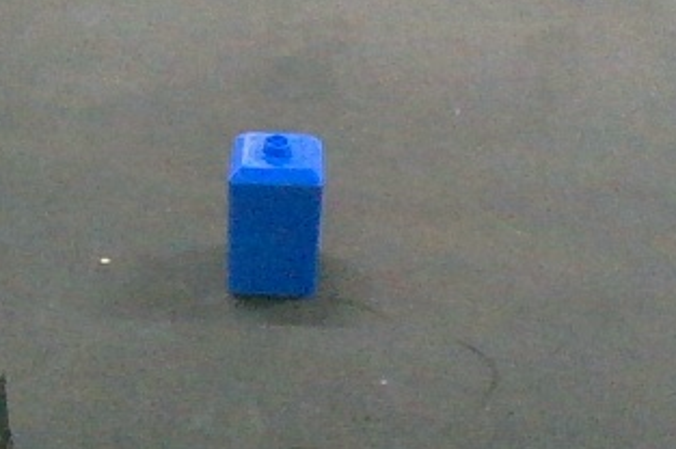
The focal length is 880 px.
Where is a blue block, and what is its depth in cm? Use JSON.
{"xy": [277, 165], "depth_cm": 42.2}
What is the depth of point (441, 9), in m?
0.86
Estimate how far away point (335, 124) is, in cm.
63.0
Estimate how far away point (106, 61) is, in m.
0.72
